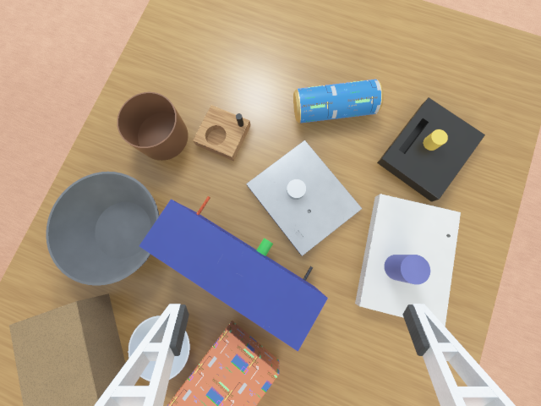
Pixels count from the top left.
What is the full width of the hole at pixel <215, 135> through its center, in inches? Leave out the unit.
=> 1.3
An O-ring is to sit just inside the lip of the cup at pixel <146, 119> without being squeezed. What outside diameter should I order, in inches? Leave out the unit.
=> 3.4
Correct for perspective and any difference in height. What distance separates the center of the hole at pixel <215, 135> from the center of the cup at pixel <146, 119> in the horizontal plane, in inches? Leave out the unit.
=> 3.7
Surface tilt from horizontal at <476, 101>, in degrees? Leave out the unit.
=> 0
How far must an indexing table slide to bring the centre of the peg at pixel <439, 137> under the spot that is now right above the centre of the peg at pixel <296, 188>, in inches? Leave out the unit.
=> 8.8
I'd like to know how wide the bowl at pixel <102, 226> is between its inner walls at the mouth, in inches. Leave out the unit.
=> 6.1
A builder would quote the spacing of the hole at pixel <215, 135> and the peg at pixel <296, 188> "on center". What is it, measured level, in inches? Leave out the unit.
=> 6.2
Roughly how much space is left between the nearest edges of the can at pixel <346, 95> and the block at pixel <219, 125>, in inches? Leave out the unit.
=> 3.0
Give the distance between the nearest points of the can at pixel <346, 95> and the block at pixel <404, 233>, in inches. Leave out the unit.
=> 5.2
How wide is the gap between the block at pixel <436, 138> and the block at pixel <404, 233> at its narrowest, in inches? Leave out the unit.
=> 0.5
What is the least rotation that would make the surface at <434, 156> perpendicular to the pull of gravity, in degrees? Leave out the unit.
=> 0
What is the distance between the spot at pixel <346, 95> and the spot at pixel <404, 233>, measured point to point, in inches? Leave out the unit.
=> 8.9
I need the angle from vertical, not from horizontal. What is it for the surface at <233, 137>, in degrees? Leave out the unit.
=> 90
